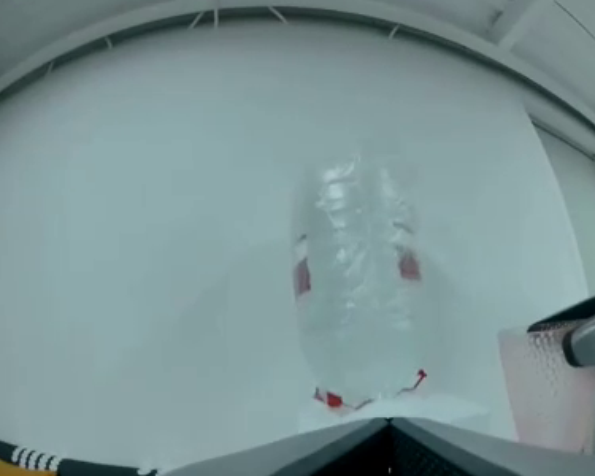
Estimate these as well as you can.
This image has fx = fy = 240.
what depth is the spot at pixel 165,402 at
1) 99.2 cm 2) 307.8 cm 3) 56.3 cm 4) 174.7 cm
3)
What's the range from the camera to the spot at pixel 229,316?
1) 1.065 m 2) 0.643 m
2)
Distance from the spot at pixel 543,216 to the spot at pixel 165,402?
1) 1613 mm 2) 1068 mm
1)
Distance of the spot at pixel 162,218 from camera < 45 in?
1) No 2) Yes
2)
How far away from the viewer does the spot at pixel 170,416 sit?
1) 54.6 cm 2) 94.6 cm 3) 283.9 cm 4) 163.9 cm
1)
